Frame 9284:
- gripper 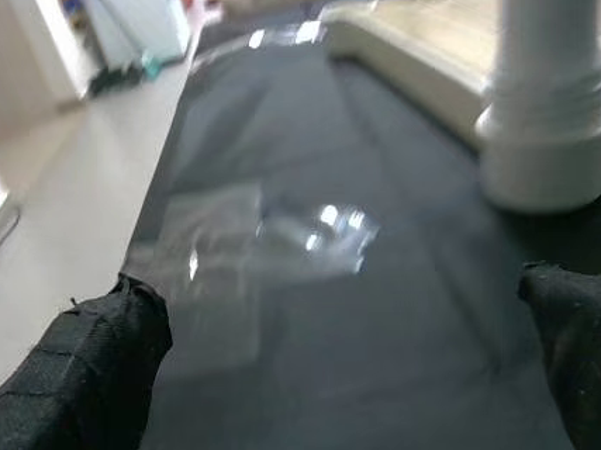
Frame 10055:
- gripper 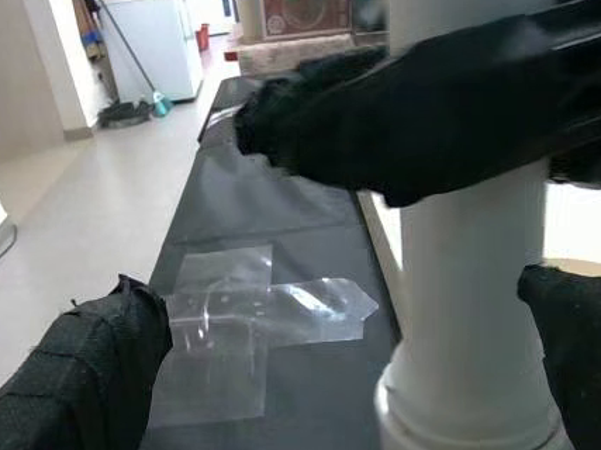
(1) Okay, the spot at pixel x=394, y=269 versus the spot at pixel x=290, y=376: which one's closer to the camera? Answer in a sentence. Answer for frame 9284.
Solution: Between the spot at pixel x=394, y=269 and the spot at pixel x=290, y=376, the one more in the foreground is the spot at pixel x=290, y=376.
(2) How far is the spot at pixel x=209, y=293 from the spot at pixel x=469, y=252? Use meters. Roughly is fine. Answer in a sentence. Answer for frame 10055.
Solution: In the real scene, the spot at pixel x=209, y=293 and the spot at pixel x=469, y=252 are separated by 0.18 m, point to point.
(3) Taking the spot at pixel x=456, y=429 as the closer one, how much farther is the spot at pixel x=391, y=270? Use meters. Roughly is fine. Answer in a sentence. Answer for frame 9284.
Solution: The depth of the spot at pixel x=391, y=270 exceeds that of the spot at pixel x=456, y=429 by 0.07 m.
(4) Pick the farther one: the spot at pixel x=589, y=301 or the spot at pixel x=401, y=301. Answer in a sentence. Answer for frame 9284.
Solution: Of the spot at pixel x=589, y=301 and the spot at pixel x=401, y=301, the camera is farther from the spot at pixel x=401, y=301.
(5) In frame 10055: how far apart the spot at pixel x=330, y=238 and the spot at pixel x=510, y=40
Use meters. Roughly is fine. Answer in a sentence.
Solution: The spot at pixel x=510, y=40 lies at a distance from the spot at pixel x=330, y=238 of about 0.25 m.
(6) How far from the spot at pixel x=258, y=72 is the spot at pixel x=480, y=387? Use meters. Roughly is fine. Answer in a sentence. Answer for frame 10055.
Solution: Going straight from the spot at pixel x=480, y=387 to the spot at pixel x=258, y=72 covers 1.01 m.
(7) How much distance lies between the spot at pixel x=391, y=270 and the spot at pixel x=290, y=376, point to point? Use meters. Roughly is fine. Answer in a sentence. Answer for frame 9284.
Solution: Between the spot at pixel x=391, y=270 and the spot at pixel x=290, y=376, the distance is 0.06 m.
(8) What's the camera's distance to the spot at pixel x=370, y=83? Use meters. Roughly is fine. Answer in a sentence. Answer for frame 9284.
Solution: The estimated depth of the spot at pixel x=370, y=83 from the camera is 0.42 m.
